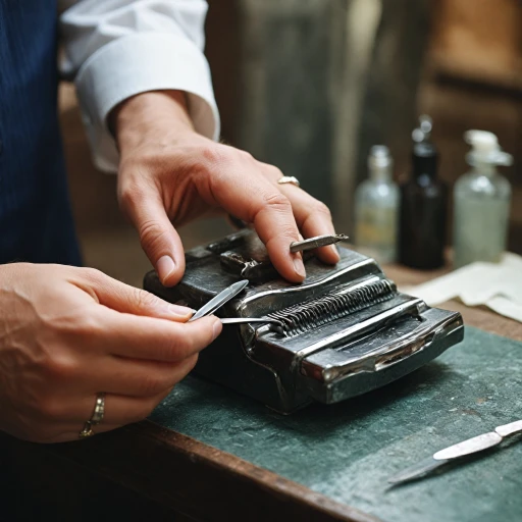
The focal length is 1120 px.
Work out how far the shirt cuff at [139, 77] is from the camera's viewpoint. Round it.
80 centimeters

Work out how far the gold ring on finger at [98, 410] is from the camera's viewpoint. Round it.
63 centimeters

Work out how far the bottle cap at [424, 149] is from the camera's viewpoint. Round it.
92 centimeters

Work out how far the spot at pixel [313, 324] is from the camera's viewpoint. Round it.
68 centimeters

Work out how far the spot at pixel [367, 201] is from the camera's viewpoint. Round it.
96 centimeters

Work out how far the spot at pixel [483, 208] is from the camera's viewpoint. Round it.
91 centimeters

